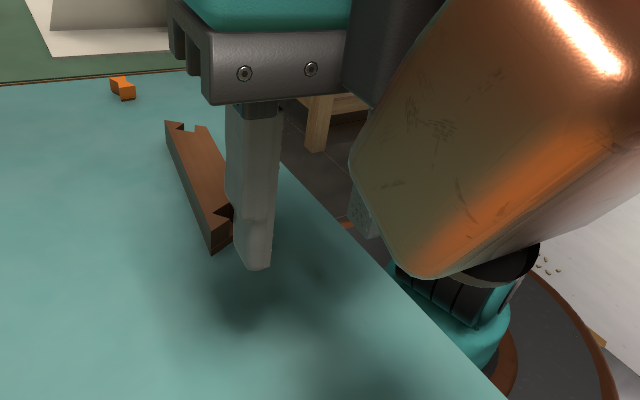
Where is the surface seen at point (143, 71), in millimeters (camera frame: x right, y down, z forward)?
(-192, -140, 492)

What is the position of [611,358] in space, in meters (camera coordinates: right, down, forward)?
(0.835, 0.454, 1.294)

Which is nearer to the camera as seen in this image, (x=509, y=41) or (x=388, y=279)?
(x=509, y=41)

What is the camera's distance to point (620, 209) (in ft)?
6.428

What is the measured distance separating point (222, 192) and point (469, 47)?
249mm

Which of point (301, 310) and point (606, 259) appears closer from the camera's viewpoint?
point (301, 310)

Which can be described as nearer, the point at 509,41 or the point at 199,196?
the point at 509,41

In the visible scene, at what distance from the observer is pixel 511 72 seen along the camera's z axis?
65mm

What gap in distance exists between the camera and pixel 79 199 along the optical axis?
12.17 inches

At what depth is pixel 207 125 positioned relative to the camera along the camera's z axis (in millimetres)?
416

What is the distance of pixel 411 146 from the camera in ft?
0.286

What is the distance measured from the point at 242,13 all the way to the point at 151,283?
0.191m

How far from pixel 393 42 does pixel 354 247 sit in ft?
0.683

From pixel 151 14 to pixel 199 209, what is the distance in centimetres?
41.0

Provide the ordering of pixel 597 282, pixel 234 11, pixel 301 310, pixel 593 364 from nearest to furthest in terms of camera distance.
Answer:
pixel 234 11 → pixel 301 310 → pixel 593 364 → pixel 597 282

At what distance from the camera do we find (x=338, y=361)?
0.777ft

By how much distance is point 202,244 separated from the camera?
0.956ft

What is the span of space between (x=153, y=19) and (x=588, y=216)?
60.9 cm

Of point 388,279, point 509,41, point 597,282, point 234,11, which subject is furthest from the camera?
point 597,282

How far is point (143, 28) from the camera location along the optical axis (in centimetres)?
58.8

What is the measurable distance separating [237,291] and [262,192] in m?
0.115

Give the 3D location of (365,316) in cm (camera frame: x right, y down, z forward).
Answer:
(2.7, 6.8, 26.3)

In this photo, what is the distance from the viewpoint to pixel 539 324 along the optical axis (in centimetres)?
76.3
